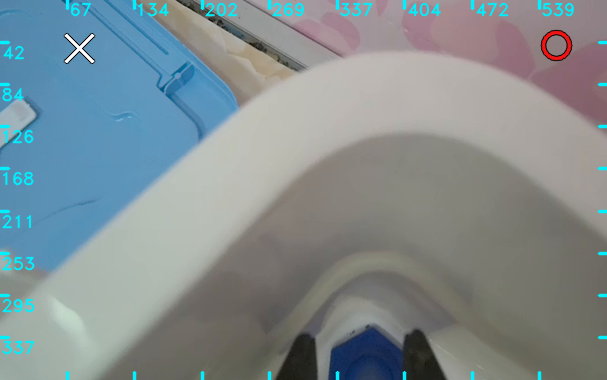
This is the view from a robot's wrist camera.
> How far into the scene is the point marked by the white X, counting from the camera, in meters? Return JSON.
{"result_m": 0.268}
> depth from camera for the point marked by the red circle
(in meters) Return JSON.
{"result_m": 0.159}
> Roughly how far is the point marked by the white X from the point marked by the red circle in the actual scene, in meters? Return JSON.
{"result_m": 0.286}
